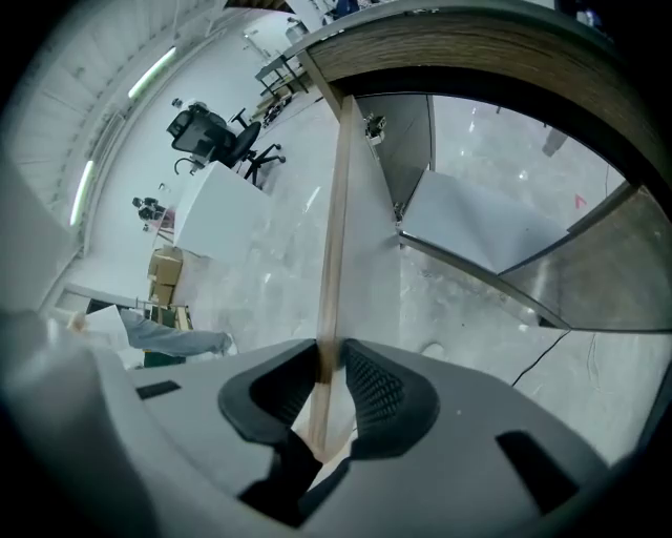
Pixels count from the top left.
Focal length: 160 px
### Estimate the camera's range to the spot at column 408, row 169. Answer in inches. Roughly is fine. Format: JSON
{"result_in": 17}

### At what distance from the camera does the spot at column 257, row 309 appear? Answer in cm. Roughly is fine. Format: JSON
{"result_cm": 110}

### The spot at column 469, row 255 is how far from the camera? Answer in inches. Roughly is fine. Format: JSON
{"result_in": 16}

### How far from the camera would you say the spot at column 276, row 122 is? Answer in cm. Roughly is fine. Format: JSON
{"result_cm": 204}

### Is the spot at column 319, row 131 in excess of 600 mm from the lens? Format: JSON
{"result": true}

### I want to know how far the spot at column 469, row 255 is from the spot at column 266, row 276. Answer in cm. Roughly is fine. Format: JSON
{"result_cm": 119}

